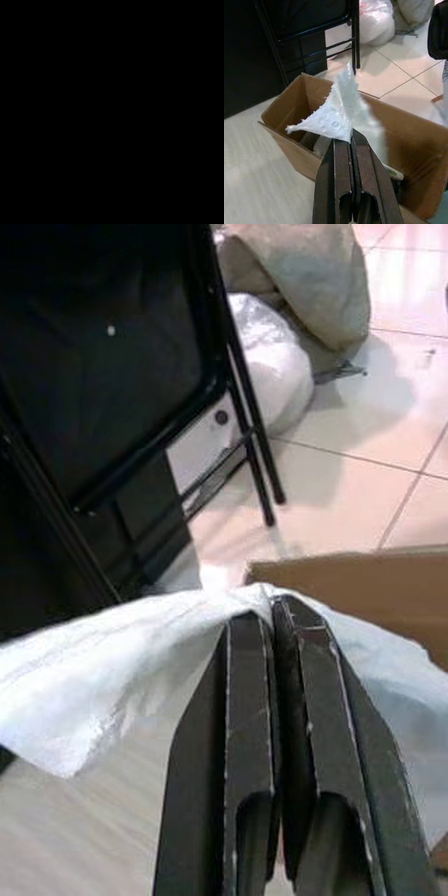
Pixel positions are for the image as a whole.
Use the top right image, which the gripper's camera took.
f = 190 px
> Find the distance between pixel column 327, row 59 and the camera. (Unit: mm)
Maybe 1199 millimetres.
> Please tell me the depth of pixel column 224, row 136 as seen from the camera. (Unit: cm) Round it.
About 92 centimetres from the camera.
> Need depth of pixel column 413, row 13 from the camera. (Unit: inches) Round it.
46 inches.
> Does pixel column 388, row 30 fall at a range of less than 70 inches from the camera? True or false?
true
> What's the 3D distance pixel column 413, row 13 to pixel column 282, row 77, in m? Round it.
About 0.89 metres apart.
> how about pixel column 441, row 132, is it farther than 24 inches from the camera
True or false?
false
